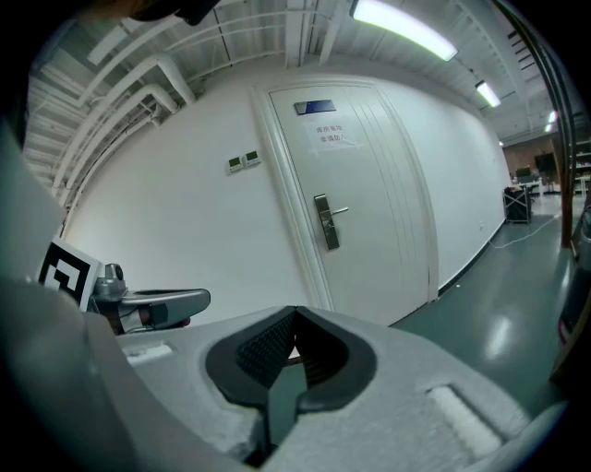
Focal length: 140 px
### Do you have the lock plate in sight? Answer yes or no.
Yes.

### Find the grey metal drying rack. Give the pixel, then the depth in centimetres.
There isn't a grey metal drying rack in this view.

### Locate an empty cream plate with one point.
I can't tell, because I don't see any empty cream plate.

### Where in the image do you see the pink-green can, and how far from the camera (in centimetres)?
No pink-green can in view, so I can't say.

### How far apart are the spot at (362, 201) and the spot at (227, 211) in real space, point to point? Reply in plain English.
Measured in 3D, the distance from the spot at (362, 201) to the spot at (227, 211) is 82.0 cm.

